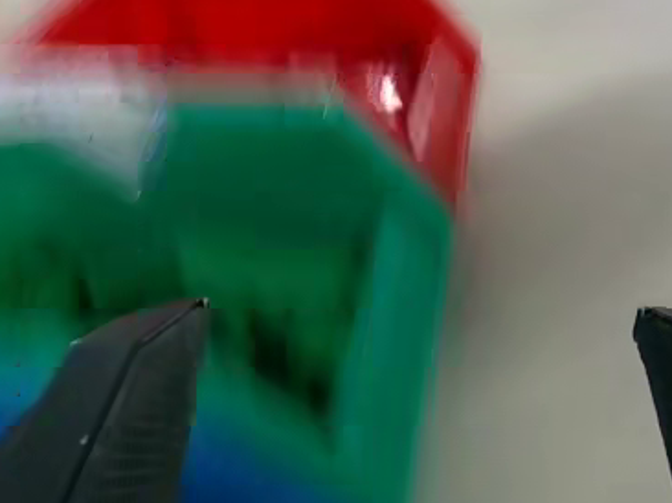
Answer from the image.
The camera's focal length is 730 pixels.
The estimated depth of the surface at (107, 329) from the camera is three inches.
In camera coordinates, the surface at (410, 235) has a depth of nine inches.
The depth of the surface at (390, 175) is nine inches.
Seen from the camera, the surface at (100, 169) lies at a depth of ten inches.
